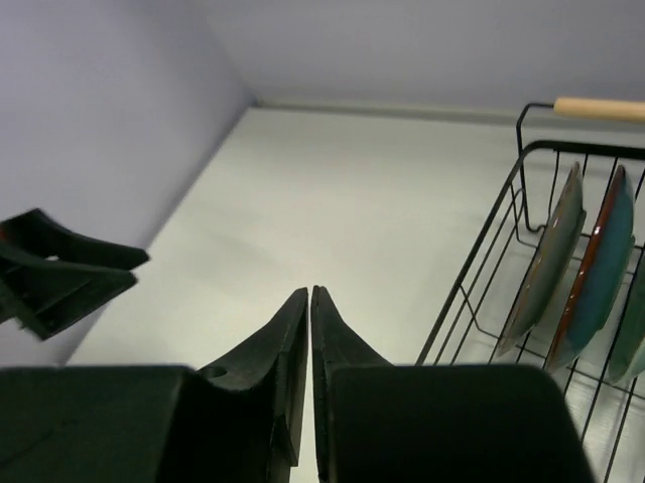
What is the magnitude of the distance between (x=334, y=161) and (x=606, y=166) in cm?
43.4

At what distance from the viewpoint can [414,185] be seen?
658 millimetres

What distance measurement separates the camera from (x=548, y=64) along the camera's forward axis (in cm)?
57.5

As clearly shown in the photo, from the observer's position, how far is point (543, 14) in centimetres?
52.3

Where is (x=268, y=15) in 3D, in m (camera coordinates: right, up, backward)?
(-0.107, 0.436, -0.753)

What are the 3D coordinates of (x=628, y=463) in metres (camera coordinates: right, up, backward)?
(0.289, -0.209, -0.376)

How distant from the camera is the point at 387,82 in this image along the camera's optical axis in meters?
0.754

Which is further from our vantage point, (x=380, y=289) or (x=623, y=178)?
(x=380, y=289)

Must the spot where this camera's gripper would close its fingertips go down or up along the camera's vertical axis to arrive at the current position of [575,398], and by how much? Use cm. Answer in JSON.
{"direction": "down", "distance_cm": 14.5}

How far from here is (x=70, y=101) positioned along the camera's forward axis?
68.1cm

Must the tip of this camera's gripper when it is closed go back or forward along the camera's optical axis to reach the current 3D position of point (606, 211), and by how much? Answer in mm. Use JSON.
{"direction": "forward", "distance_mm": 155}

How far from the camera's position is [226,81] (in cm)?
92.5

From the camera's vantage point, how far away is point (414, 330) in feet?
1.723

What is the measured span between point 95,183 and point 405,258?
1.933 ft

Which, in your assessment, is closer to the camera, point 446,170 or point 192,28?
point 446,170

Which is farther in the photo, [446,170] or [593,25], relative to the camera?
[446,170]

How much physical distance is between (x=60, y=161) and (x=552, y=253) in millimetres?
761

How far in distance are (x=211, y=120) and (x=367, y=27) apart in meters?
0.422

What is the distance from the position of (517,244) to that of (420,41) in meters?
0.365

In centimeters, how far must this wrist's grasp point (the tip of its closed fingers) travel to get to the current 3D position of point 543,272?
25.5

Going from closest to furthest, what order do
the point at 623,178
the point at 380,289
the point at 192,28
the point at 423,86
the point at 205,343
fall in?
the point at 623,178
the point at 380,289
the point at 205,343
the point at 423,86
the point at 192,28

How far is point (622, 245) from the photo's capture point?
1.030 feet

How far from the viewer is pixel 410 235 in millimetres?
607

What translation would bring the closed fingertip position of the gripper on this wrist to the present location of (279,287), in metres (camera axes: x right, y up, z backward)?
(-0.068, -0.051, -0.500)

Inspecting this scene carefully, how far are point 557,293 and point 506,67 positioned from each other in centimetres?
35.9

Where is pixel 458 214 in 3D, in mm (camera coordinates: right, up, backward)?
(200, 44, -595)

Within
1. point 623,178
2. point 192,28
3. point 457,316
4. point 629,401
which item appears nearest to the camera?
point 623,178
